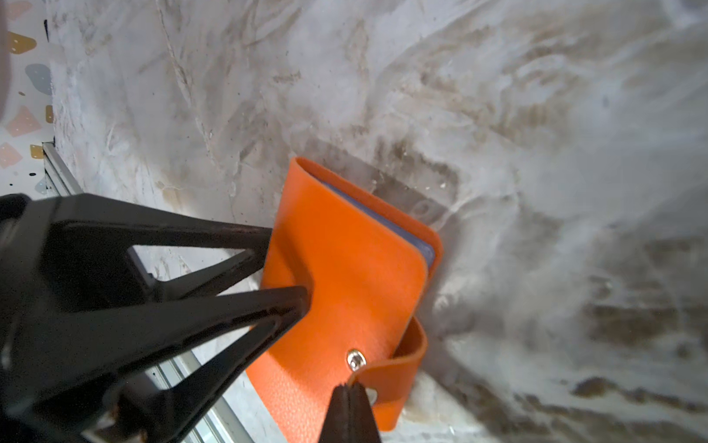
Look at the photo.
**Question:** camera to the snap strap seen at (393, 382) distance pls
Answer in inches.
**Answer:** Roughly 3.8 inches

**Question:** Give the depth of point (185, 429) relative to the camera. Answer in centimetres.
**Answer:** Roughly 10.4 centimetres

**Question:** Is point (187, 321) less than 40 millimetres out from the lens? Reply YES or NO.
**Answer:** NO

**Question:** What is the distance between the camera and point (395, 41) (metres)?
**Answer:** Roughly 0.103 metres

